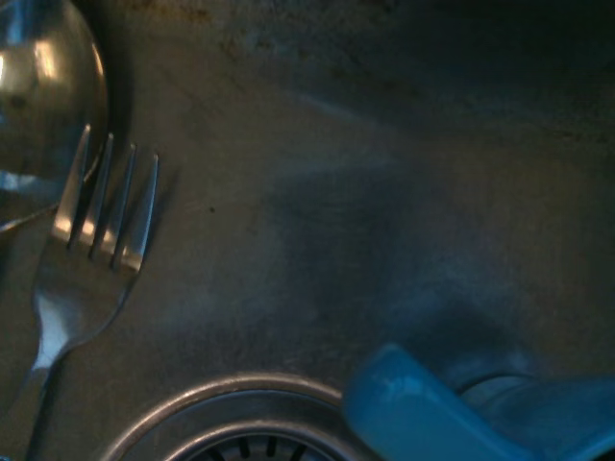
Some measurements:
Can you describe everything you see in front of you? I'm looking down at a worn, dark metal surface that looks like the bottom of a sink, with a round drain partly in view at the lower edge. A metal fork lies on the left beside a shiny, rounded metal object that looks like the bowl of a large spoon or ladle. Something smooth and blue, probably part of my gripper, reaches in at the bottom right.
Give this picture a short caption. A fork and a shiny, rounded utensil lie near the drain of a worn metal sink.
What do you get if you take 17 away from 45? 28
If I'm looking through this camera, how far away is the point at 298,236? 167mm
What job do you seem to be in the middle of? I seem to be picking up utensils from a sink.
